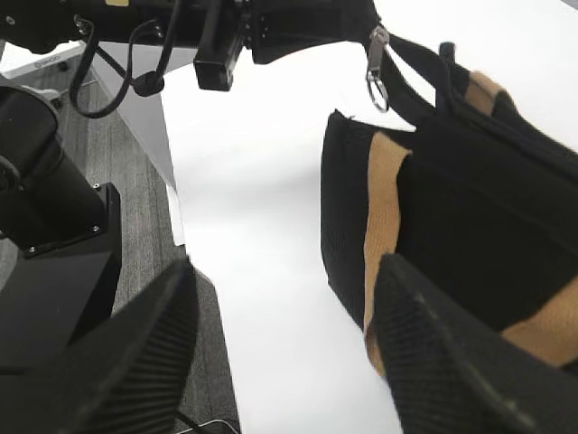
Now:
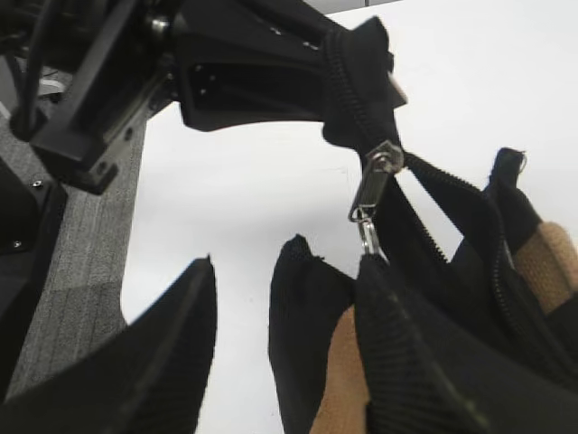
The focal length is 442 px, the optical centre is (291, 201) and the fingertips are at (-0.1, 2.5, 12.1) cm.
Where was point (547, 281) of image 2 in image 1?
[482, 104]
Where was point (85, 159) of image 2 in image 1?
[224, 64]
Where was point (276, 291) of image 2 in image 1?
[327, 149]
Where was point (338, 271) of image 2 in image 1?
[363, 122]
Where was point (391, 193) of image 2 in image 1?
[386, 61]
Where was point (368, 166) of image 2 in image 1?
[372, 42]
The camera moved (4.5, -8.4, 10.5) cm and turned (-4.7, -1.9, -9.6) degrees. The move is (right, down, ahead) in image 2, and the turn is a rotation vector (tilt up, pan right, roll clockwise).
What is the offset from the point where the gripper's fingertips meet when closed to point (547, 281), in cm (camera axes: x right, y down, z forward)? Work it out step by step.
Same point in image 1: (482, 104)
Lens distortion: small
With the camera's turn undone = (482, 104) rotated by (4.7, 1.9, 9.6) degrees = (521, 100)
Shift in y = 100 - 281 = -181 px
Pixels from centre = 100 - 201 = -101 px
Depth = (focal length * move down - pixels from centre * move ahead) / shift = (442 * (-8.4) - (-101) * 10.5) / (-181) = (-3712.8 - (-1060.5)) / (-181) = -2652.3 / (-181) = 14.7 cm
Right of the camera = (x - centre x) * depth / focal length = (547 - 291) * 14.7 / 442 = 8.5 cm
Down from the camera = (y - centre y) * depth / focal length = (281 - 201) * 14.7 / 442 = 2.7 cm
Offset = (right, down, depth) - fingertips = (8.5, 2.7, 14.7) - (-0.1, 2.5, 12.1) = (8.6, 0.2, 2.6) cm
Would closing now pinch that exact spot? no
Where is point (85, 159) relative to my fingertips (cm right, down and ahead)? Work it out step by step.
Same point in image 1: (224, 64)
Lens distortion: small
With the camera's turn undone = (224, 64) rotated by (4.7, 1.9, 9.6) degrees = (265, 15)
Shift in x = 265 - 85 = 180 px
Pixels from centre = 265 - 291 = -26 px
Depth = (focal length * move right - pixels from centre * move ahead) / shift = (442 * 4.5 - (-26) * 10.5) / 180 = (1989 - (-273)) / 180 = 2262 / 180 = 12.6 cm
Right of the camera = (x - centre x) * depth / focal length = (85 - 291) * 12.6 / 442 = -5.9 cm
Down from the camera = (y - centre y) * depth / focal length = (159 - 201) * 12.6 / 442 = -1.2 cm
Offset = (right, down, depth) - fingertips = (-5.9, -1.2, 12.6) - (-0.1, 2.5, 12.1) = (-5.8, -3.7, 0.5) cm
Would closing now pinch that exact spot? no
